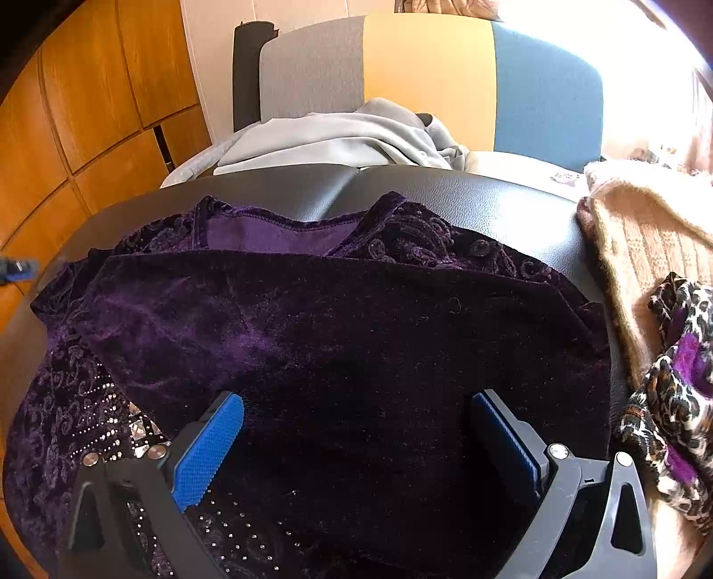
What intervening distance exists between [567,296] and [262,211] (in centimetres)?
24.0

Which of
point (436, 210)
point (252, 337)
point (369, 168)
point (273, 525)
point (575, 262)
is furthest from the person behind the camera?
point (369, 168)

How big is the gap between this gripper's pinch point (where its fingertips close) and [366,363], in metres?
0.017

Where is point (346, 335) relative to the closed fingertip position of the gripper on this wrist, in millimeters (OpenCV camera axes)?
(-6, -26, 1)

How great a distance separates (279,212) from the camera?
9.68 inches

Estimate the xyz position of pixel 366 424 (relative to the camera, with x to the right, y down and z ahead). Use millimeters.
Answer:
(4, 45, 106)

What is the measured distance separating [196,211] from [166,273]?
0.094 meters

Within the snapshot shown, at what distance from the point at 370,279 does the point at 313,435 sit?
0.275ft

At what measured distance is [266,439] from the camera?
4.11 inches

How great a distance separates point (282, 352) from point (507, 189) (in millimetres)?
283

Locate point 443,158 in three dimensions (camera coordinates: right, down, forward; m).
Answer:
(0.206, -0.367, 0.555)

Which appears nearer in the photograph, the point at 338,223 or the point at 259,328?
the point at 259,328

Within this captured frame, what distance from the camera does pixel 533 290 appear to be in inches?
5.09

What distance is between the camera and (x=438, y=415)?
0.107 m

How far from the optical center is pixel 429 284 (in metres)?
0.141

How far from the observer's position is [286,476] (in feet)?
0.312

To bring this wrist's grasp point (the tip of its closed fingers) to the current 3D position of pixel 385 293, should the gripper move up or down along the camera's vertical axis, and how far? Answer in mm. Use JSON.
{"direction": "up", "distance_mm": 46}

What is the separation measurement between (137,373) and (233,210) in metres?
0.164

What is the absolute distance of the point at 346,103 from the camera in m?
0.650

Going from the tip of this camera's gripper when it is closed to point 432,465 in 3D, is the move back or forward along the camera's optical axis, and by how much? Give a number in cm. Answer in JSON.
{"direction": "back", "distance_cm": 3.4}

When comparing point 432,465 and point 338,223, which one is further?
point 338,223

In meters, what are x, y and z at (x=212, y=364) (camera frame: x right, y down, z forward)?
(-0.074, 0.026, 0.127)

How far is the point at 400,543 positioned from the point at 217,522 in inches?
3.00

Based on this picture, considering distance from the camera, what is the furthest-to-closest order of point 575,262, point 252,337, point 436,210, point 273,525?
point 436,210, point 575,262, point 252,337, point 273,525

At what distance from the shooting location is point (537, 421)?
98 mm

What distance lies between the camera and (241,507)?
3.43 inches
